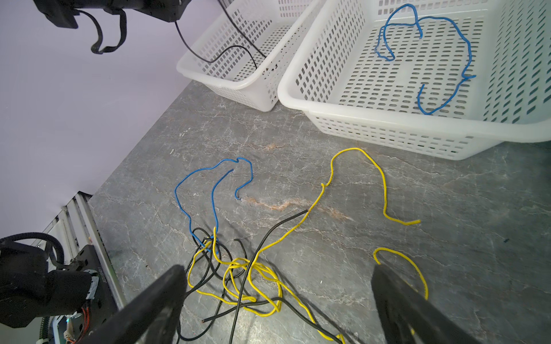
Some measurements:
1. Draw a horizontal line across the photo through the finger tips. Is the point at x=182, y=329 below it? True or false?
True.
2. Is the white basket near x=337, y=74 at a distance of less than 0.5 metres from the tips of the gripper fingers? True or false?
True.
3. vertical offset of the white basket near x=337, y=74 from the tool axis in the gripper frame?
0.068 metres up.
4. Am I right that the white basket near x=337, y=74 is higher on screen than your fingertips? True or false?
True.
